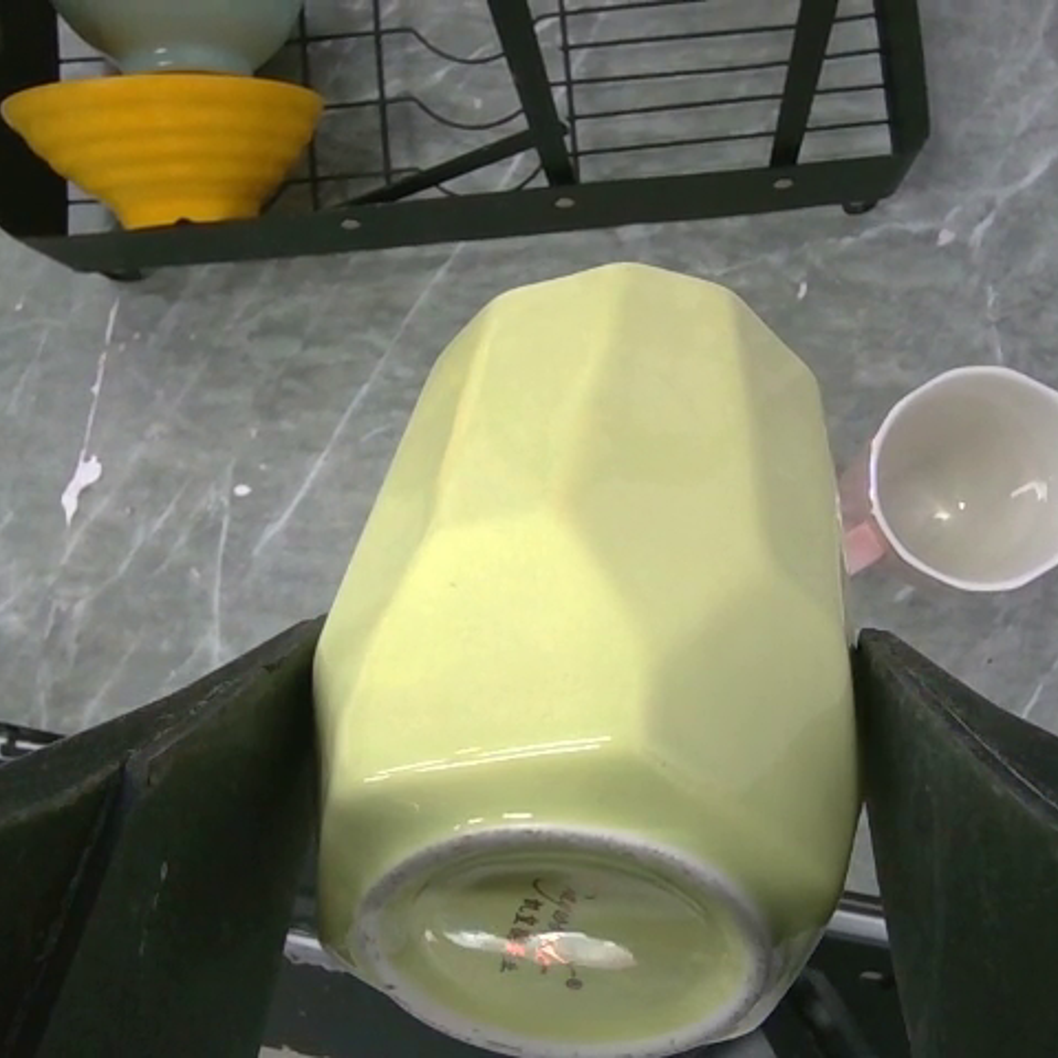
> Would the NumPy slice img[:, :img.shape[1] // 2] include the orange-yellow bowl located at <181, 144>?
yes
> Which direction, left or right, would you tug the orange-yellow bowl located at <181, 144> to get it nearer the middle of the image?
right
